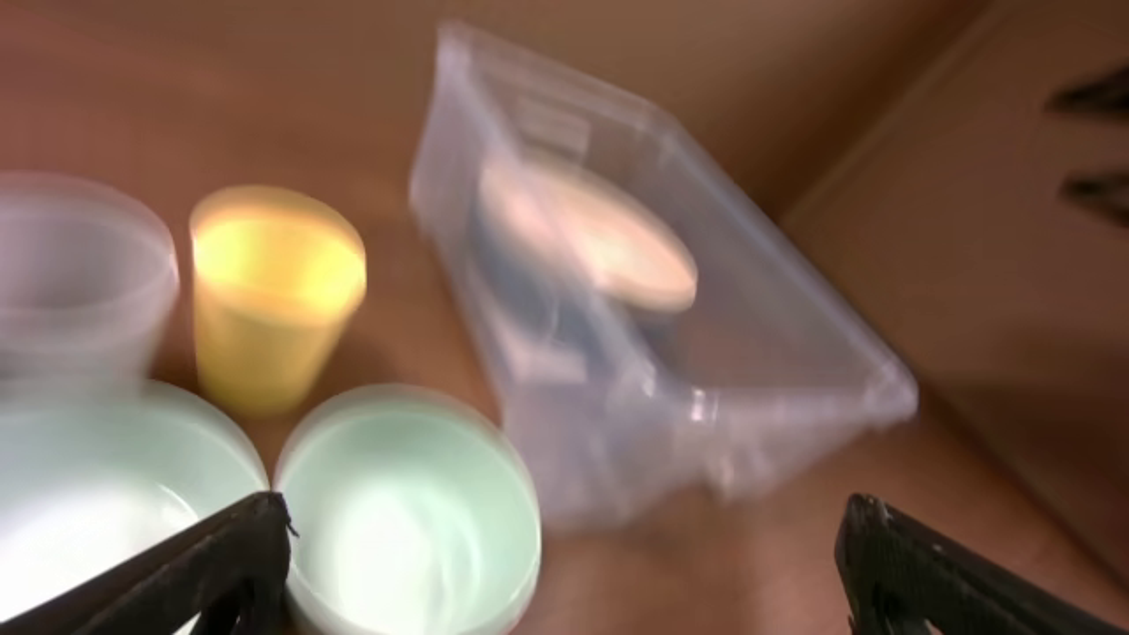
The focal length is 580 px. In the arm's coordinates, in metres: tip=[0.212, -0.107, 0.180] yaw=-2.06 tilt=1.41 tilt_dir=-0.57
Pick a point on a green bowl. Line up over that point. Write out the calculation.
Green bowl: at (401, 478)
Spot straight below the gripper: below the image
Offset right in the image ≈ 0.000 m
Offset up in the image ≈ 0.136 m
Image right, in the arm's axes = (cos(yaw), sin(yaw)) = (cos(-2.06), sin(-2.06)) = (-0.470, -0.883)
Image up, in the arm's axes = (-sin(yaw), cos(yaw)) = (0.883, -0.470)
Move = offset right × image right + offset up × image up = 0.000 × (-0.470, -0.883) + 0.136 × (0.883, -0.470) = (0.120, -0.064) m
New position = tip + move = (0.212, -0.107) + (0.120, -0.064) = (0.332, -0.171) m
Length of the move = √(0.120² + (-0.064)²) = 0.136 m
Lined up already (within 0.02 m)? 0.136 ≥ 0.02, so no
